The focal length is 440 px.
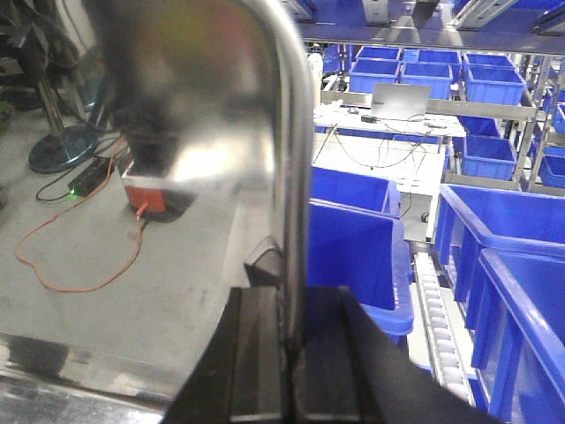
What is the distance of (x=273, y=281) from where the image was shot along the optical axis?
0.11 metres

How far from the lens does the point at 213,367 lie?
0.275 feet

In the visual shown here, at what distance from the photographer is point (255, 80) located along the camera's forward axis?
0.15 meters

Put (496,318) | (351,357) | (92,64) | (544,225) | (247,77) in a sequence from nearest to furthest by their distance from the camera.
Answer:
(351,357) < (247,77) < (92,64) < (496,318) < (544,225)

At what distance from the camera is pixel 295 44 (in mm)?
106

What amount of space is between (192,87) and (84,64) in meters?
0.06

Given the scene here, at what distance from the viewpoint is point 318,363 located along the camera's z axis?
8.5 cm

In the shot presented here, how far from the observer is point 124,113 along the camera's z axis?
20.4cm

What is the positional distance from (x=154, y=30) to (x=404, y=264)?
0.44 m

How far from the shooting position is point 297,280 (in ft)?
0.34

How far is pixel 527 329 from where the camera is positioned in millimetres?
403

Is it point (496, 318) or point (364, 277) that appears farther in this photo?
point (364, 277)

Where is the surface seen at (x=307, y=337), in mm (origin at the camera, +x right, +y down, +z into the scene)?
(5, 30, 92)

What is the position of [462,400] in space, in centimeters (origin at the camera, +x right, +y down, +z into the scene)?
(2.8, 3.2, 6.9)

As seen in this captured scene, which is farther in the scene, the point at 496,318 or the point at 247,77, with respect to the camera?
the point at 496,318

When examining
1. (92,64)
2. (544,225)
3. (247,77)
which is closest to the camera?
(247,77)

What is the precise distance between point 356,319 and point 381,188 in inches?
34.44

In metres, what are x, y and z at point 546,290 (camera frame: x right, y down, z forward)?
(0.342, 0.121, 0.565)

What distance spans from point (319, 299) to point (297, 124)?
44 millimetres

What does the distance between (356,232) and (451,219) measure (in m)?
0.24

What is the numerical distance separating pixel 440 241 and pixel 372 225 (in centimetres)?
27.2

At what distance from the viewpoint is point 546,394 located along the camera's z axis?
0.38 meters

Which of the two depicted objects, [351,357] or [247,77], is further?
[247,77]
